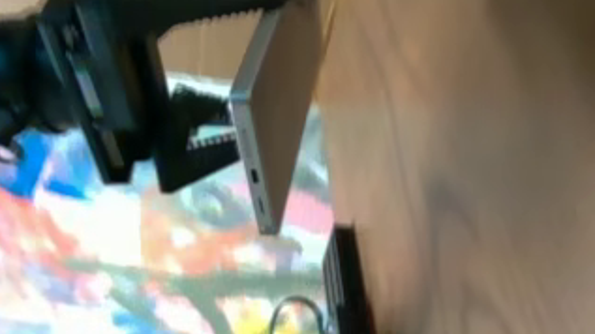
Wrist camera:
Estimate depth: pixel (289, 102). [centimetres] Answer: 28
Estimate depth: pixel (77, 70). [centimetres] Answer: 26
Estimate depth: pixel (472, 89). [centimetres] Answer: 37
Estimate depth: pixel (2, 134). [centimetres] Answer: 29
